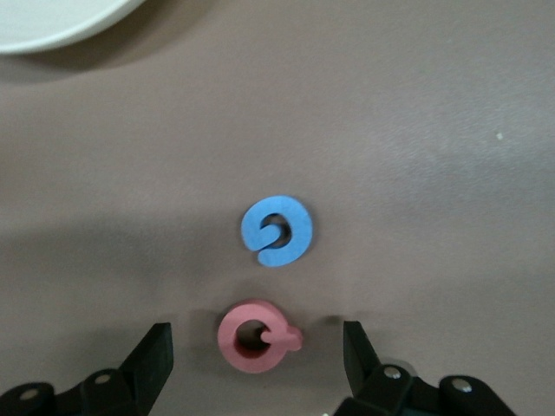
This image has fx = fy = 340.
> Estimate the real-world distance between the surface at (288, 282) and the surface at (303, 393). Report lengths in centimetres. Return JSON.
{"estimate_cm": 5.5}
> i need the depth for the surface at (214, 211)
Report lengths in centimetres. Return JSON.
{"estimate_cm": 16.3}
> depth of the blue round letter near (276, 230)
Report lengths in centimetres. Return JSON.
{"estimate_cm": 15.4}
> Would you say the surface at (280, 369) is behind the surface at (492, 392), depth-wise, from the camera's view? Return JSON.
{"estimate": true}
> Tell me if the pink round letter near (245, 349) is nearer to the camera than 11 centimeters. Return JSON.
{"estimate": false}
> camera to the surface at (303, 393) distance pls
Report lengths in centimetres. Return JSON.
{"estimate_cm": 16.2}
